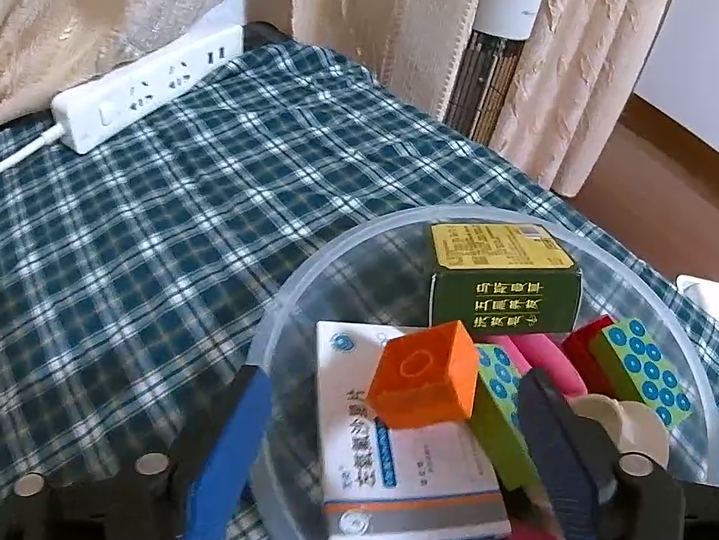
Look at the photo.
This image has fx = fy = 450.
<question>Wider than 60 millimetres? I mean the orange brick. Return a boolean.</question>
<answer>False</answer>
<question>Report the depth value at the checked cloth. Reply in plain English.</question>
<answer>Around 192 millimetres.</answer>
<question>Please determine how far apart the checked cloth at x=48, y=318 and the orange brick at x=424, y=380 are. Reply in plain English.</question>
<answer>202 millimetres or so.</answer>
